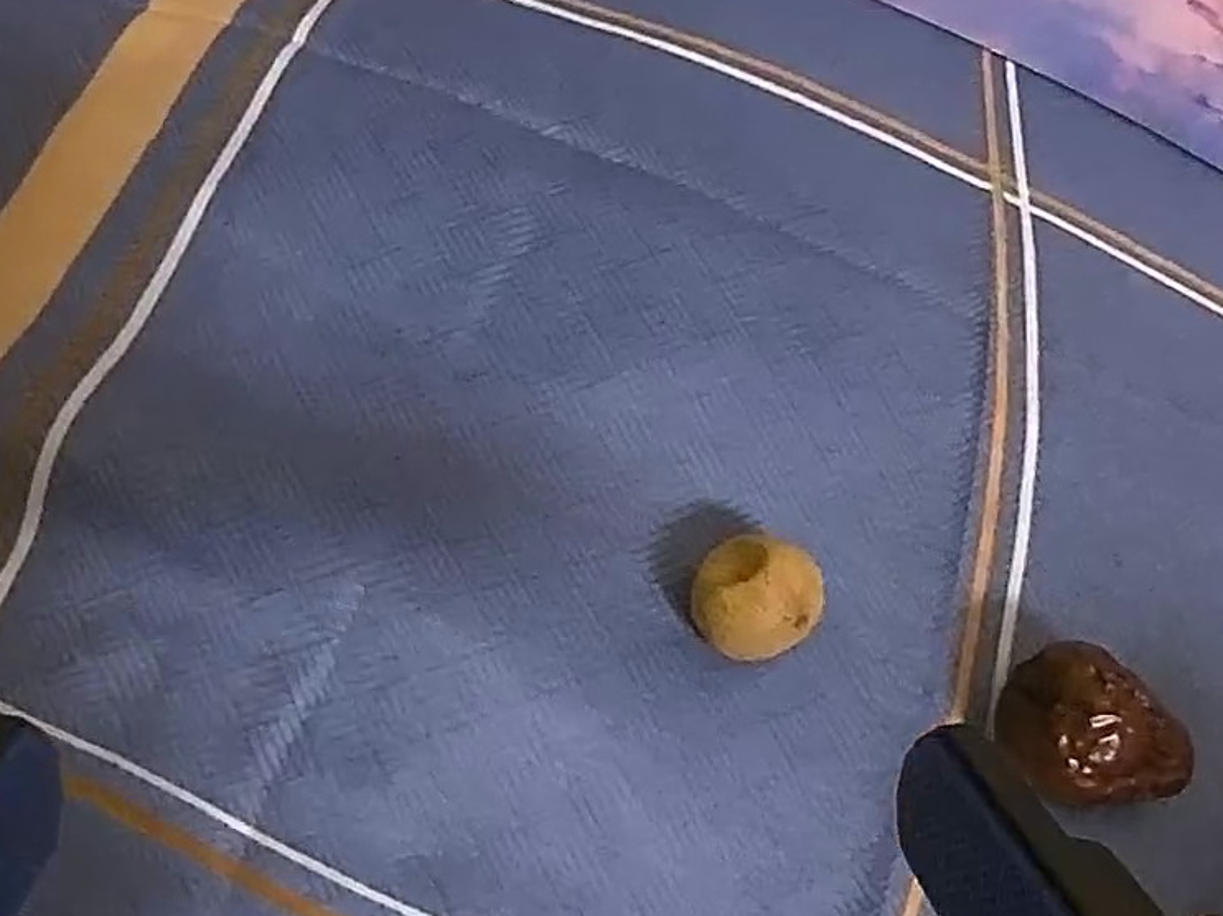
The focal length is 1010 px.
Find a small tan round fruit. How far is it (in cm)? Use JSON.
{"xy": [750, 587], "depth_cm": 18.4}
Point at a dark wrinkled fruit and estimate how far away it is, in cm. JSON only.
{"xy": [1090, 735], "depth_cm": 17.1}
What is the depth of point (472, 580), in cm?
19.5
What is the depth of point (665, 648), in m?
0.194
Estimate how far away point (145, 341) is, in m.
0.209
